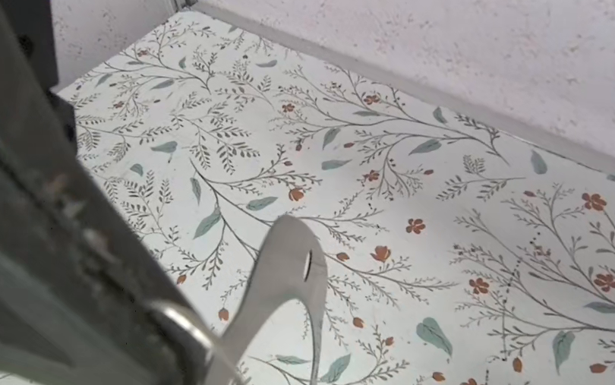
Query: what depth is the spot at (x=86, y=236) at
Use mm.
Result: around 70 millimeters
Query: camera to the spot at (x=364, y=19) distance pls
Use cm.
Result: around 61.5 centimeters
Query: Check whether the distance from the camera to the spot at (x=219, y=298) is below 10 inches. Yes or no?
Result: no
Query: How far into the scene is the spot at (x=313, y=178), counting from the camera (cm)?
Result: around 50.2 centimeters
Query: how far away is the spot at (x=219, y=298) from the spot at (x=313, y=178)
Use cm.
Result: around 14.7 centimeters
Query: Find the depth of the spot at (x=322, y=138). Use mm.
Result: around 539 millimeters
